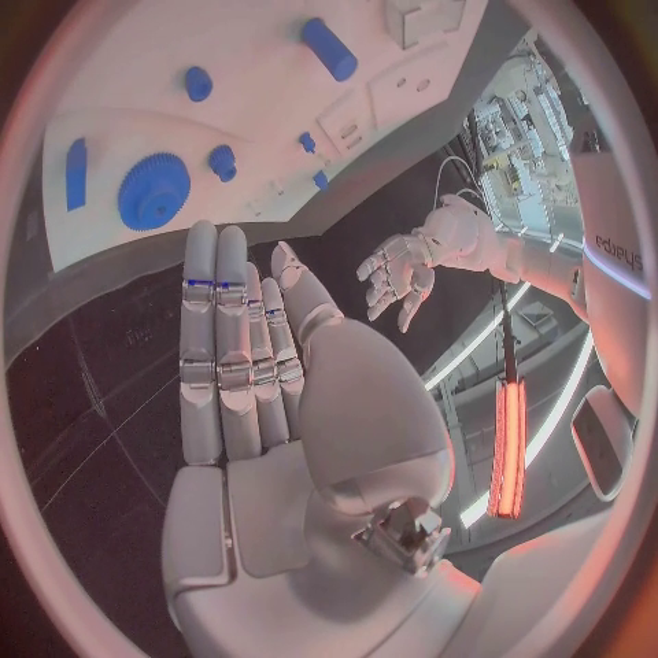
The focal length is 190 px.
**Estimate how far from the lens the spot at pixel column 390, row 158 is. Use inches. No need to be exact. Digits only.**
15

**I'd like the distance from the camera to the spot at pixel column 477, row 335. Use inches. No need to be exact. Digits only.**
77

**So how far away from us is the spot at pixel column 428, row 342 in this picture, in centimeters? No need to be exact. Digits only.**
116

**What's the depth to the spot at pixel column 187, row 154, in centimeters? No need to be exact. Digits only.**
10

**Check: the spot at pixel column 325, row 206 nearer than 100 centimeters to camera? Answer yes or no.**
Yes

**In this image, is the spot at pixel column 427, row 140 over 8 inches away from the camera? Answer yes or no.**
Yes

